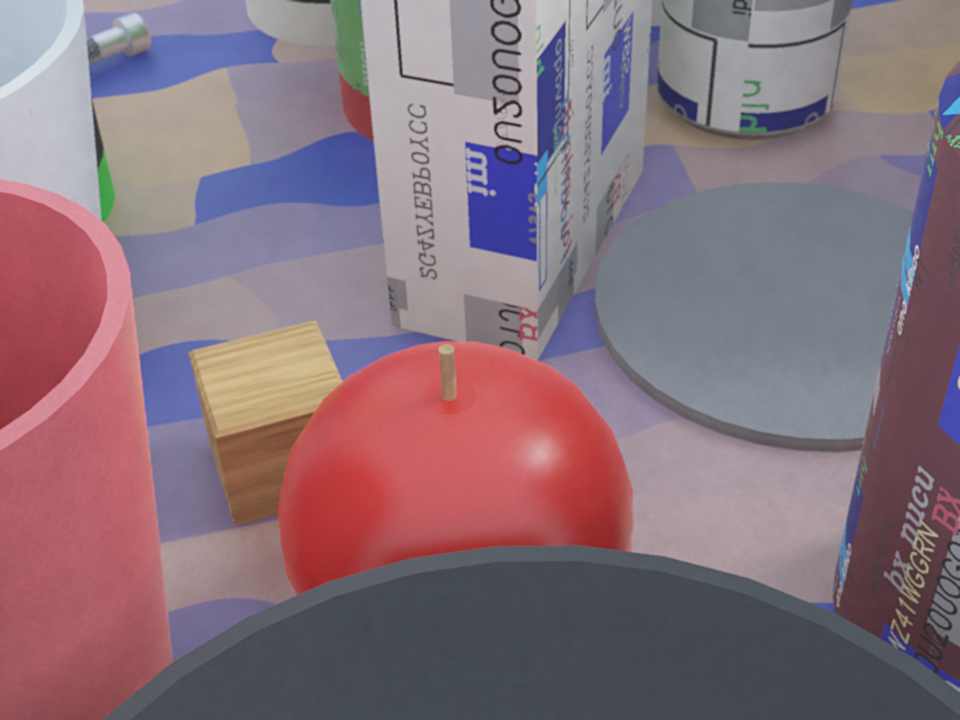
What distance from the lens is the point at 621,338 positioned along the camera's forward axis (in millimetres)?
319

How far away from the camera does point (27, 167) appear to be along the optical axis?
24.9 centimetres

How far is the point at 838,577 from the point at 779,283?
10.1 centimetres

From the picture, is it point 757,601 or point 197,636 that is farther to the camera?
point 197,636

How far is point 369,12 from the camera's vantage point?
27.5cm

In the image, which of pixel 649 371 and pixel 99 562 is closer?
pixel 99 562

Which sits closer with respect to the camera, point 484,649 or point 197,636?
point 484,649

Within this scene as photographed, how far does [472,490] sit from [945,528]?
73mm

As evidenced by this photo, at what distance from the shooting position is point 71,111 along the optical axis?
258 mm

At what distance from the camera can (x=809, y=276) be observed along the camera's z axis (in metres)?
0.334

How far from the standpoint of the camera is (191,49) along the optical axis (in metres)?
0.441

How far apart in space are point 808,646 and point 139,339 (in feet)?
0.639

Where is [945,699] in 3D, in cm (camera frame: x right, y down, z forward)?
(6.2, 4.5, 18.0)

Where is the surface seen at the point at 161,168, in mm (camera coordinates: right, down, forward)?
(-91, -55, 388)

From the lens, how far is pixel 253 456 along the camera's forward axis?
0.890 feet

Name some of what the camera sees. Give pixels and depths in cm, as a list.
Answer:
- bolt (120, 38): 43.1 cm
- block (260, 409): 26.9 cm

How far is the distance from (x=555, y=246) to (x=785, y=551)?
0.087 metres

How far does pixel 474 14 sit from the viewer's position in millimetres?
266
